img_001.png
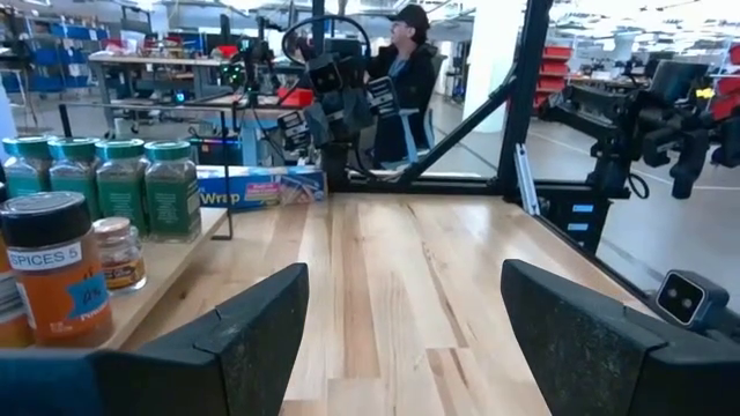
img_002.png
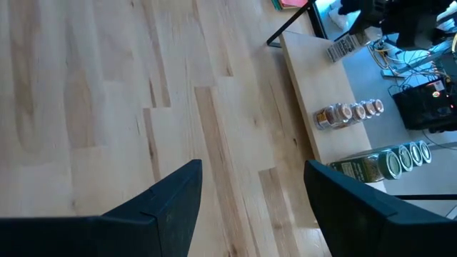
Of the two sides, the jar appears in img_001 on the left.
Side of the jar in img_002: right.
